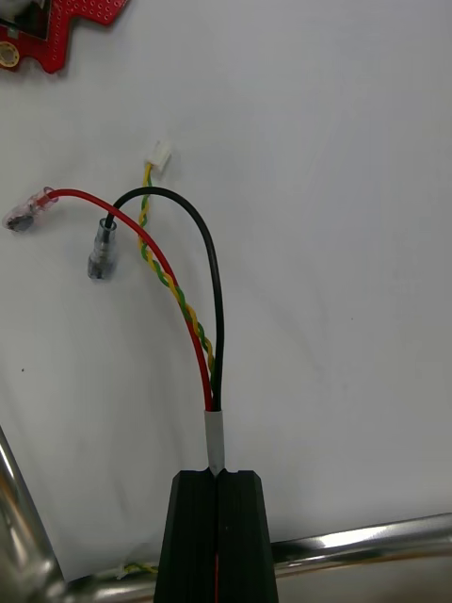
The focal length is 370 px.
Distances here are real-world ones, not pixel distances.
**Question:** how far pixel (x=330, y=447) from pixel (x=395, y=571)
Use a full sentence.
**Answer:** The direct distance between pixel (x=330, y=447) and pixel (x=395, y=571) works out to 6.6 centimeters.

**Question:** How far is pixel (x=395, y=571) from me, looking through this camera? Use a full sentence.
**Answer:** The distance from the camera to pixel (x=395, y=571) is 16.1 centimeters.

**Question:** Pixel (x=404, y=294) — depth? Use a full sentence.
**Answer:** Pixel (x=404, y=294) sits 13.4 centimeters from the camera.

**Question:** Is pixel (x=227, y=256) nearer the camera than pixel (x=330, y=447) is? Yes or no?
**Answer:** Yes

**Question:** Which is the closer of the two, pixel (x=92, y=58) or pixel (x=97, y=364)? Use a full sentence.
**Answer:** Of pixel (x=92, y=58) and pixel (x=97, y=364), the camera is closer to pixel (x=92, y=58).

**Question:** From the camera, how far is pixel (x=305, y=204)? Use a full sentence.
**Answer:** Pixel (x=305, y=204) lies at roughly 12.3 centimeters from the camera.

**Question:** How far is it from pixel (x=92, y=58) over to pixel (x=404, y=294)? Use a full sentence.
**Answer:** The vector from pixel (x=92, y=58) to pixel (x=404, y=294) has a length of 12.7 centimeters.

